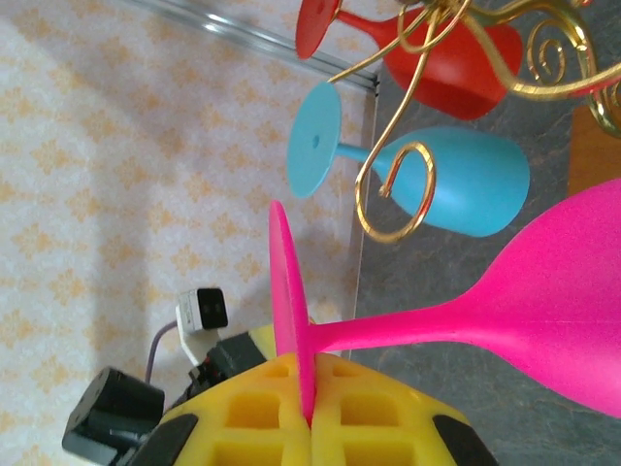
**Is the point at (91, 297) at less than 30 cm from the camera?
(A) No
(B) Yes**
(A)

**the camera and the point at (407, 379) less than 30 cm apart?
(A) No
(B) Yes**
(A)

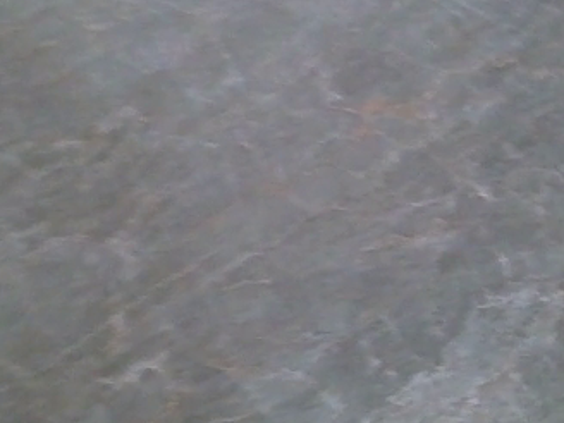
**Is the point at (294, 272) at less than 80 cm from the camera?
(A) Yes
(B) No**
(A)

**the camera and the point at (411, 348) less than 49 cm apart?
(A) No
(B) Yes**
(B)

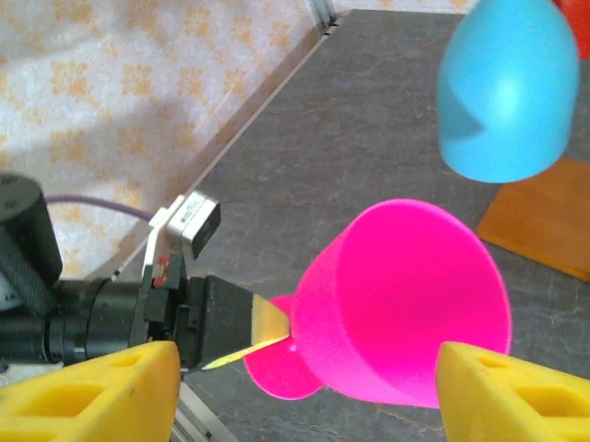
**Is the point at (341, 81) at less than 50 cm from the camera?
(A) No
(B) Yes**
(A)

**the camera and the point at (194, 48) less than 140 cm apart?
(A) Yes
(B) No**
(A)

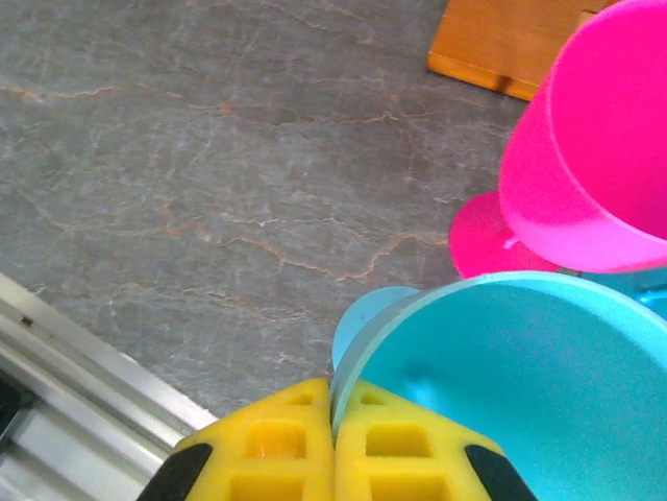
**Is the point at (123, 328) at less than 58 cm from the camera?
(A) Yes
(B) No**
(A)

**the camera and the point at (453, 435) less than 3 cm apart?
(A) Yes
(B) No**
(B)

